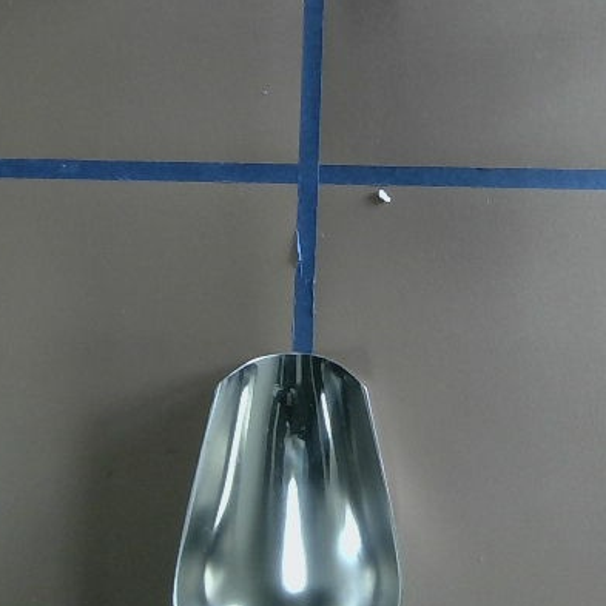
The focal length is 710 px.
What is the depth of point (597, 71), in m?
0.36
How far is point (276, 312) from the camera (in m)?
0.35
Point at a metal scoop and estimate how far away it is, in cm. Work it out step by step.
Pixel: (290, 528)
Edge pixels: (195, 483), (384, 483)
Apparent size = 384 - 195 = 189 px
True size: about 8.6 cm
Depth = focal length * true size / apparent size = 710 * 8.6 / 189 = 32.3 cm
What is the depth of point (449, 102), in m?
0.36
